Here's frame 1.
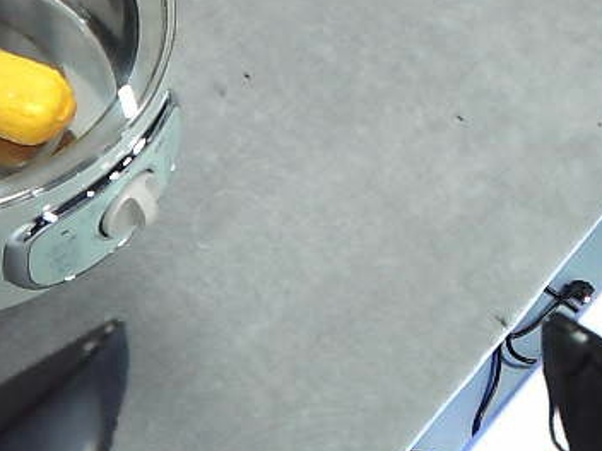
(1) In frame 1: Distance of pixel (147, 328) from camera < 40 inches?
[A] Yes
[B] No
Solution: A
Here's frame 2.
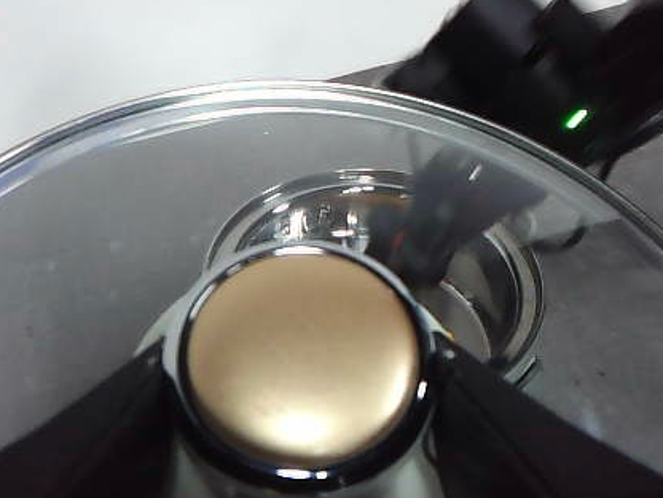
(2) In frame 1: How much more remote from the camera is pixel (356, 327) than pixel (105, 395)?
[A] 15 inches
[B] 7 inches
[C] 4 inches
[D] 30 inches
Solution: A
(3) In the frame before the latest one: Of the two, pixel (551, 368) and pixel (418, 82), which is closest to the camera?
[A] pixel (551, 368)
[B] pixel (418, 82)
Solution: A
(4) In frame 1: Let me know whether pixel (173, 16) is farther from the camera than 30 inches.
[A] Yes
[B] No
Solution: B
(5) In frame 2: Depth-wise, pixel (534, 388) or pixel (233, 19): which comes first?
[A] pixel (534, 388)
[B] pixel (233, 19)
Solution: A
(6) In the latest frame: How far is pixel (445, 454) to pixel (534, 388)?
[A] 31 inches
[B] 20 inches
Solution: B
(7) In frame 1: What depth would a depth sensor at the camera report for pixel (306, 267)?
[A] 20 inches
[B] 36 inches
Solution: A
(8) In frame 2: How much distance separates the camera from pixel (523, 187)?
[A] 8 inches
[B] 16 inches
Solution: A
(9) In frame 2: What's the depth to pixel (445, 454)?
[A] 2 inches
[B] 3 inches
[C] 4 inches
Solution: C
